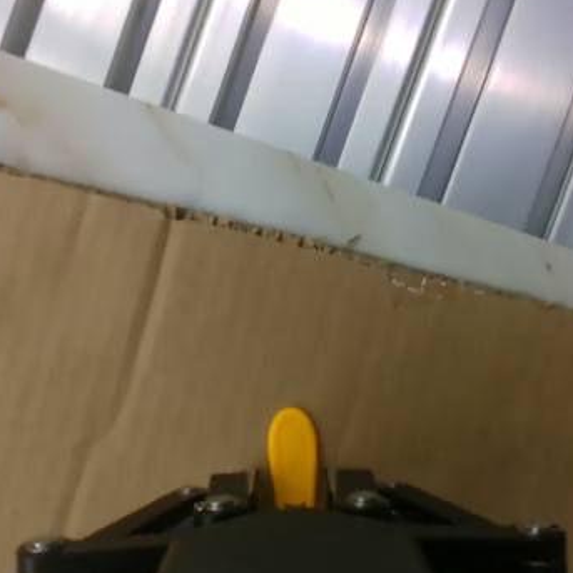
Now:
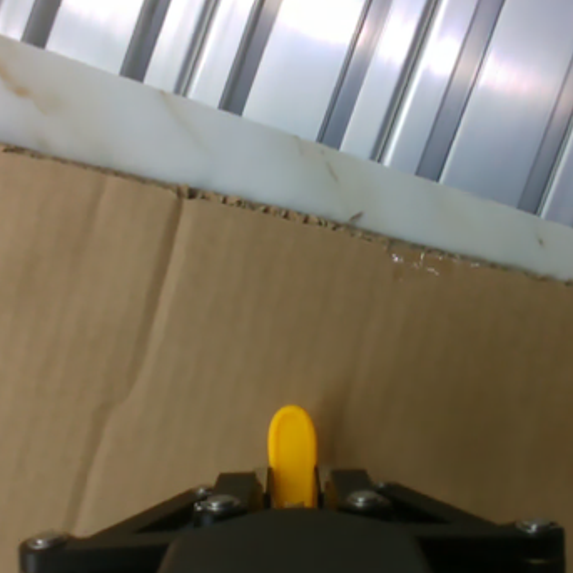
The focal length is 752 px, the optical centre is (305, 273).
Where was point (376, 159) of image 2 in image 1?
[377, 175]
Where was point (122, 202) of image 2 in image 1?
[106, 222]
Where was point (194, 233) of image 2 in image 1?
[183, 255]
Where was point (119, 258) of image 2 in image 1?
[103, 281]
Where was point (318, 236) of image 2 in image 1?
[314, 260]
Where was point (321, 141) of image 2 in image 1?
[319, 155]
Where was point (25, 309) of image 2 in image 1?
[3, 335]
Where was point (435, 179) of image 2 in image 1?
[437, 199]
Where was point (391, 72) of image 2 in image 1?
[394, 80]
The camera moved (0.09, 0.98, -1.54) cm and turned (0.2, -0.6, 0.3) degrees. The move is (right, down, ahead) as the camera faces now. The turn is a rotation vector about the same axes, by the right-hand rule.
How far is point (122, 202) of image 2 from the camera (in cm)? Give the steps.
In image 1: (106, 222)
Lens distortion: small
Without the rotation = (106, 222) rotated by (-0.2, 0.6, -0.3) degrees = (114, 226)
Parallax in y = 226 - 202 = 24 px
Pixels from centre = 226 - 273 = -47 px
Depth = (focal length × move down - pixels from centre × move ahead) / parallax = (752 × 0.98 - (-47) × (-1.54)) / 24 = (736.96 - 72.38) / 24 = 664.58 / 24 = 27.7 cm
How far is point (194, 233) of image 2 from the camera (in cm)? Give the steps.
In image 1: (183, 255)
Lens distortion: small
Without the rotation = (183, 255) rotated by (-0.2, 0.6, -0.3) degrees = (191, 258)
Parallax in y = 258 - 233 = 25 px
Pixels from centre = 258 - 273 = -15 px
Depth = (focal length × move down - pixels from centre × move ahead) / parallax = (752 × 0.98 - (-15) × (-1.54)) / 25 = (736.96 - 23.1) / 25 = 713.86 / 25 = 28.6 cm
